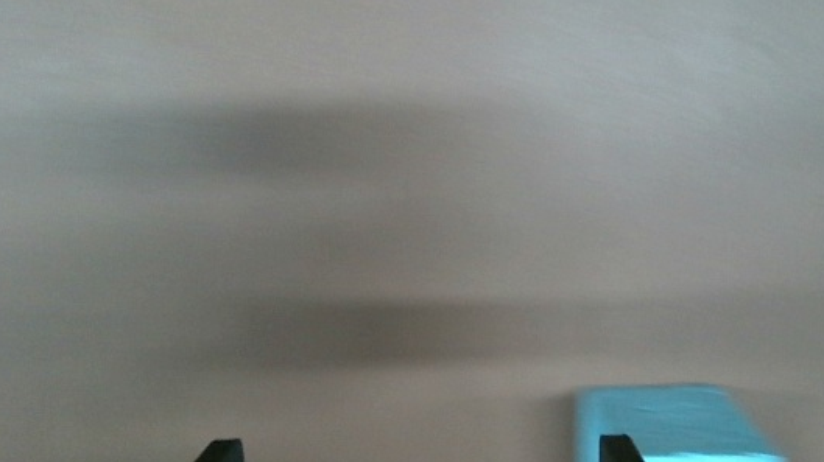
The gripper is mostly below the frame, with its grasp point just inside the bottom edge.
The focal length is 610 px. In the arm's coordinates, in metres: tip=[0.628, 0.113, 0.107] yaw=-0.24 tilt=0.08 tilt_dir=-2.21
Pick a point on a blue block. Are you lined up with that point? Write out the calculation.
Blue block: at (706, 456)
Spot straight below the gripper: (444, 311)
Offset right in the image ≈ 0.100 m
Offset up in the image ≈ -0.040 m
Image right, in the arm's axes = (cos(yaw), sin(yaw)) = (cos(-0.24), sin(-0.24)) = (0.971, -0.238)
Image up, in the arm's axes = (-sin(yaw), cos(yaw)) = (0.238, 0.971)
Move = offset right × image right + offset up × image up = 0.100 × (0.971, -0.238) + (-0.040) × (0.238, 0.971) = (0.088, -0.063) m
New position = tip + move = (0.628, 0.113) + (0.088, -0.063) = (0.716, 0.050) m
Length of the move = √(0.088² + (-0.063)²) = 0.108 m
Lined up (within 0.02 m)? 0.108 ≥ 0.02, so no
